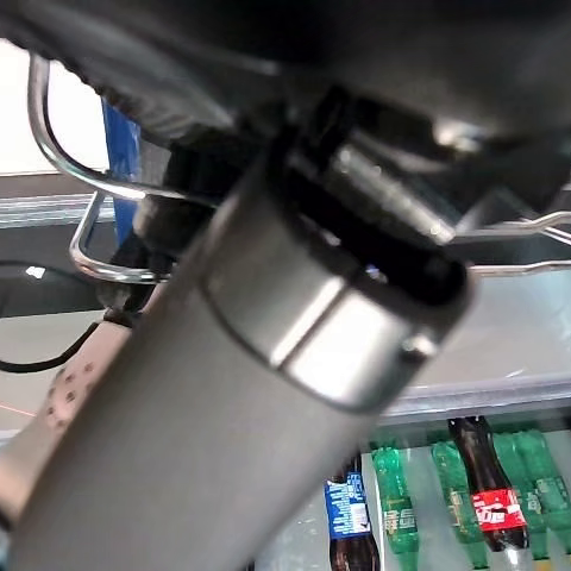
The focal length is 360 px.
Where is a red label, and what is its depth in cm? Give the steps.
Location: (497, 508)
Edges: (476, 513), (519, 506)
Apparent size = √((519 - 476)² + (513 - 506)²) = 44 px
Physical size ≈ 5.6 cm
Depth = focal length · physical size / apparent size = 360 · 5.6 / 44 = 45.8 cm
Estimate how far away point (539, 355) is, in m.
0.853
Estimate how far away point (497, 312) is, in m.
0.921
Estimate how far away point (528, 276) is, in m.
0.982
